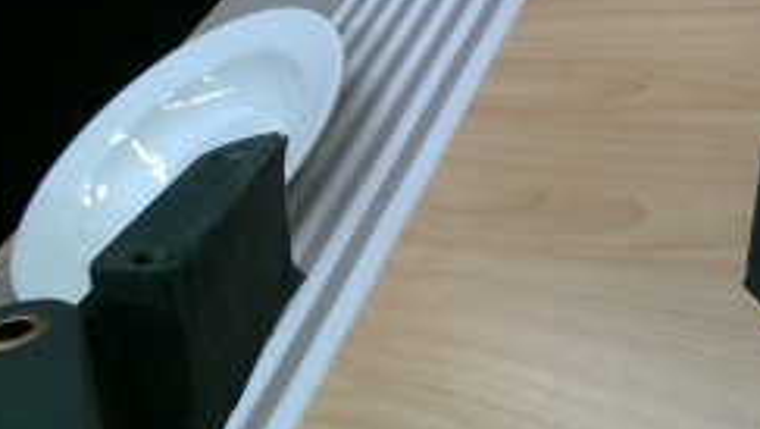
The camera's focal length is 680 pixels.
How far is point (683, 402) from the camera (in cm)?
19.9
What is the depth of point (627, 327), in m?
0.222
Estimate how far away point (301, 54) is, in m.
0.383
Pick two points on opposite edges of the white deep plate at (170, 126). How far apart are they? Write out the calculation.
Physical size: about 20.7 cm
Edges: (15, 237), (341, 52)
Size in pixels = sqrt((341 - 15)^2 + (237 - 52)^2) = 375 px
